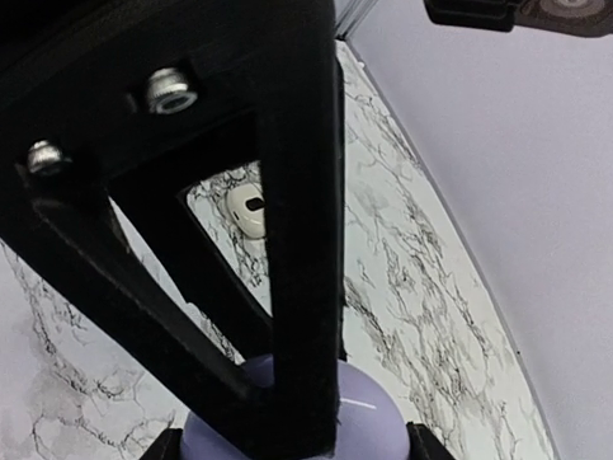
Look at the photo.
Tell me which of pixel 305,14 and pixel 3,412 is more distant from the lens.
pixel 3,412
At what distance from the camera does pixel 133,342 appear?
6.3 centimetres
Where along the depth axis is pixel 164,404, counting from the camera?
28.4 centimetres
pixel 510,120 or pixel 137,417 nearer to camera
pixel 137,417
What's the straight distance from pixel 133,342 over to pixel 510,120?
61.8 centimetres
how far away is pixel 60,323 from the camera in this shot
27.2 centimetres
